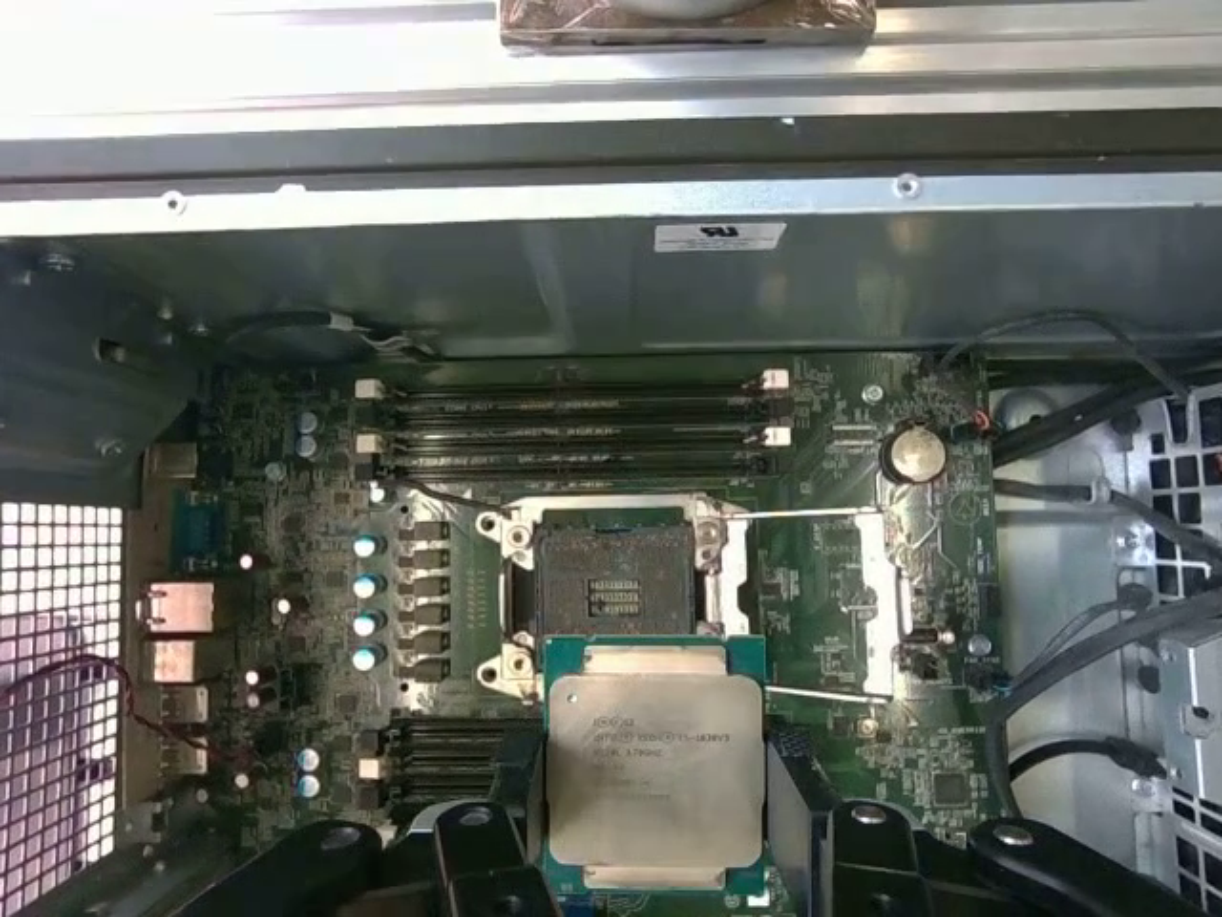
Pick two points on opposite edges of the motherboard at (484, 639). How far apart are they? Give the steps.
Actual size ≈ 30.2 cm
Edges: (149, 647), (998, 627)
Size in pixels = √((998 − 149)² + (647 − 627)²) = 849 px
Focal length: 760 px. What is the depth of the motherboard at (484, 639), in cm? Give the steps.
Depth = focal length × actual size / size in pixels = 760 × 30.2 / 849 = 27.0 cm
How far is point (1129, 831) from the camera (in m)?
0.286
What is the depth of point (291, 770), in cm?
27.9
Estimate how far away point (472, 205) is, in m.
0.142
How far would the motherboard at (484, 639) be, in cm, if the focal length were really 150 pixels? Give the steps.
Depth = focal length × actual size / size in pixels = 150 × 30.2 / 849 = 5.3 cm
